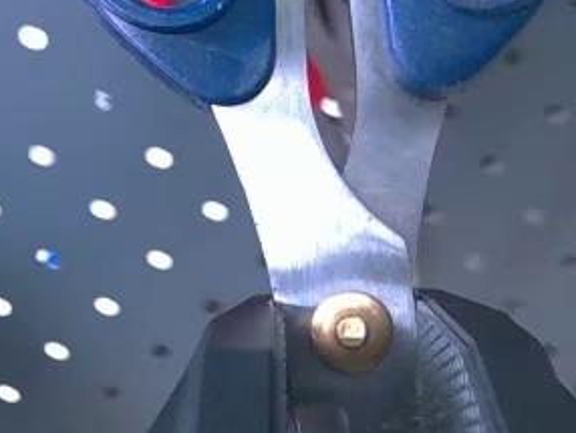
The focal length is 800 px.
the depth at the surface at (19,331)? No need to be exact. 25cm.
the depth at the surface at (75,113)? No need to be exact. 22cm.
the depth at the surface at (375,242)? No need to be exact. 9cm.
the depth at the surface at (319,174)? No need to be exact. 9cm.
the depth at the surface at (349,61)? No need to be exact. 10cm.
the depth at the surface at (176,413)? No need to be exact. 7cm.
